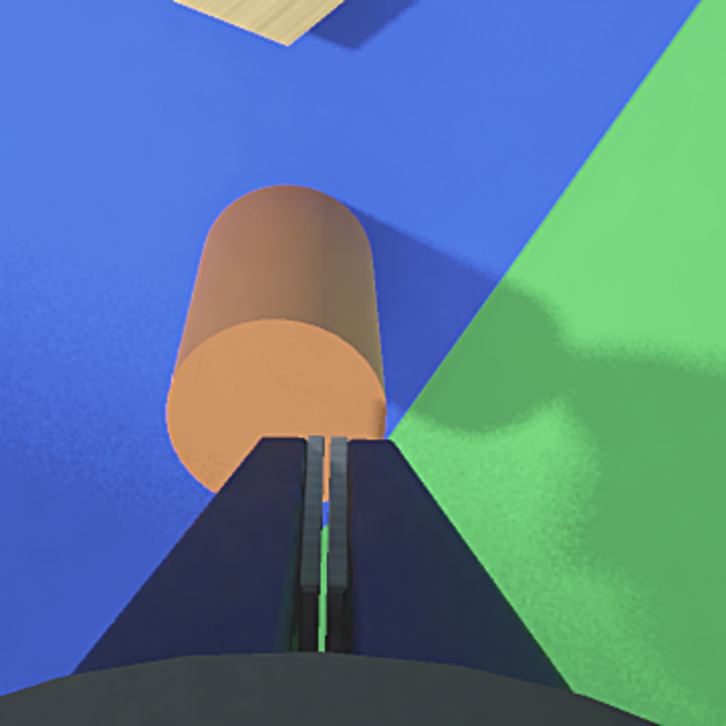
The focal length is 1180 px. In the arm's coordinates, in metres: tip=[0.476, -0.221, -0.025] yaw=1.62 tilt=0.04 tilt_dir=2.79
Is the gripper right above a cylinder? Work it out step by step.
Cylinder: at (277, 333)
Spot straight below the gripper: (326, 390)
Error right in the picture ≈ -0.008 m
Error up in the picture ≈ 0.009 m
Picture right, in the arm's axes = (cos(yaw), sin(yaw)) = (cos(1.62), sin(1.62)) = (-0.049, 0.999)
Picture up, in the arm's axes = (-sin(yaw), cos(yaw)) = (-0.999, -0.049)
Move = error right × picture right + error up × picture up = -0.008 × (-0.049, 0.999) + 0.009 × (-0.999, -0.049) = (-0.009, -0.008) m
Target = tip + move = (0.476, -0.221) + (-0.009, -0.008) = (0.467, -0.229) m
Length of the move = √((-0.009)² + (-0.008)²) = 0.012 m
Lined up (within 0.02 m)? 0.012 < 0.02, so yes
